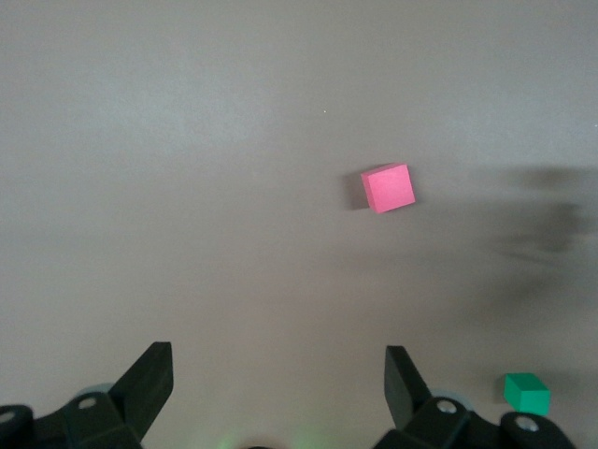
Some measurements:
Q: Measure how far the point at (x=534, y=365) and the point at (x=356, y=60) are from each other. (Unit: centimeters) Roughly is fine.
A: The distance is about 62 cm.
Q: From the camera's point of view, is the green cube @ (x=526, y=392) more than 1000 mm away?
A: no
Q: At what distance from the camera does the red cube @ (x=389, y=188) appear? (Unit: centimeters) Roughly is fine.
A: Close to 53 cm.
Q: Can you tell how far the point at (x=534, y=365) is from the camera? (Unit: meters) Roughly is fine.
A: The camera is 0.66 m from the point at (x=534, y=365).
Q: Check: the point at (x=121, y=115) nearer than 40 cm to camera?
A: no
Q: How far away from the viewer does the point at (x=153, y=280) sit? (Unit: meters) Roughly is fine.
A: The point at (x=153, y=280) sits about 0.62 m away.
